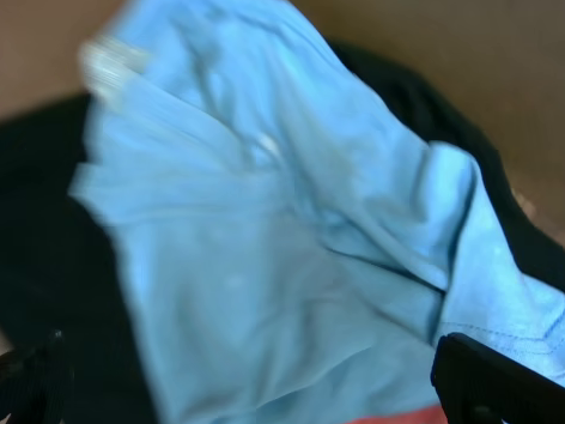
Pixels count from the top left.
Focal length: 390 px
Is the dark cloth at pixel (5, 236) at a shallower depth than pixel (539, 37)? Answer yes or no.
no
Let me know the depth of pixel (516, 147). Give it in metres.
0.224 metres.
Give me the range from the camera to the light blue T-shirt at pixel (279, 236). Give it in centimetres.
Roughly 19.3 centimetres from the viewpoint.
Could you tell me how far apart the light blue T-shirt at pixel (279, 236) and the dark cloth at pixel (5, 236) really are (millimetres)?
It's about 152 millimetres.
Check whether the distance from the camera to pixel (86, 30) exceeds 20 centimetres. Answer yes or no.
yes
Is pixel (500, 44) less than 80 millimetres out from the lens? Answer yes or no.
no
